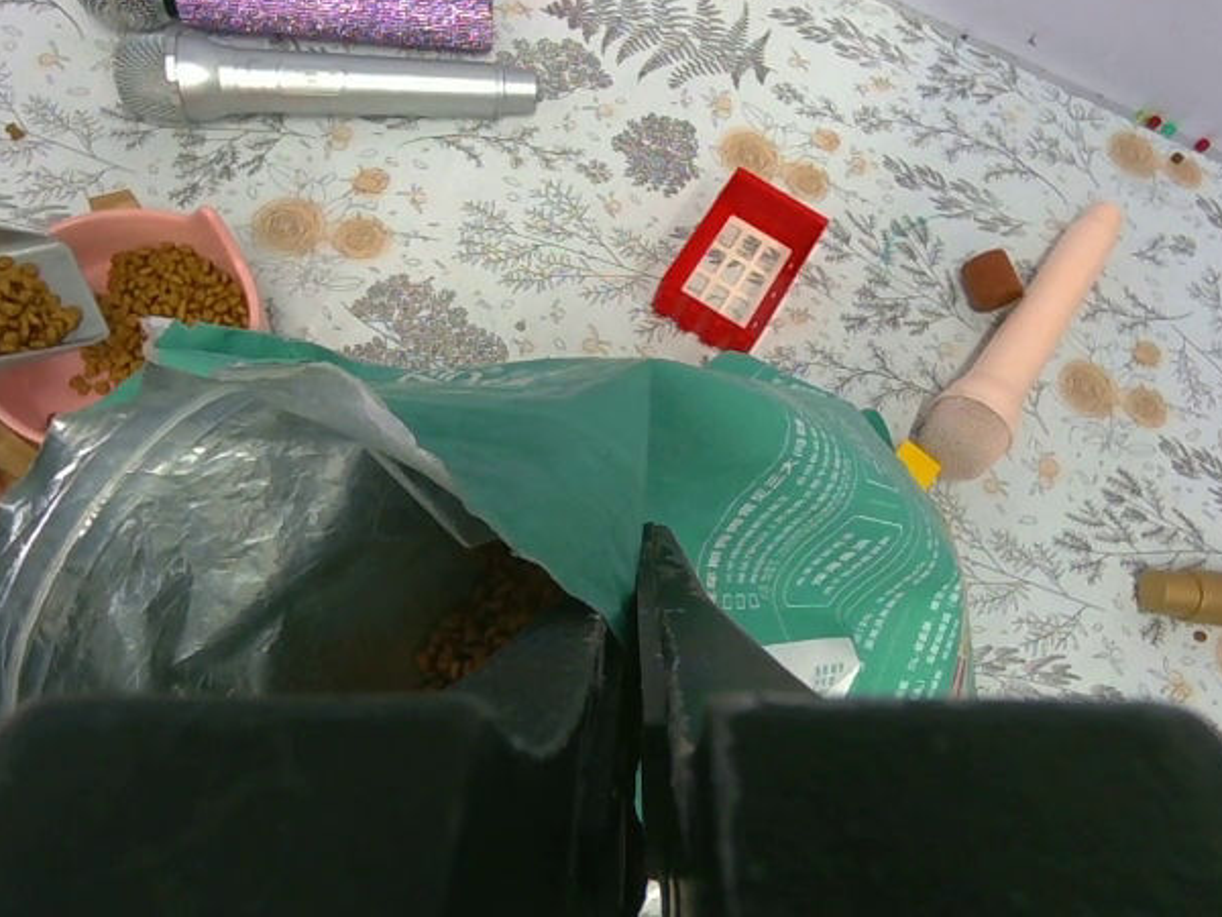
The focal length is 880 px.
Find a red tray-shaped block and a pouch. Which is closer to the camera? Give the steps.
Red tray-shaped block: at (740, 257), depth ≈ 54.4 cm
Pouch: at (789, 492), depth ≈ 18.1 cm
Comparison: 18.1 < 54.4
Answer: pouch
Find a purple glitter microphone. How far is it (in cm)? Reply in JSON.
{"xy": [318, 1], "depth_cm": 51.5}
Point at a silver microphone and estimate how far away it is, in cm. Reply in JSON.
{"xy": [339, 82], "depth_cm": 50.7}
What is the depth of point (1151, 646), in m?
0.503
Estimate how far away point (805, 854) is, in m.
0.030
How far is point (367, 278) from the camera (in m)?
0.500
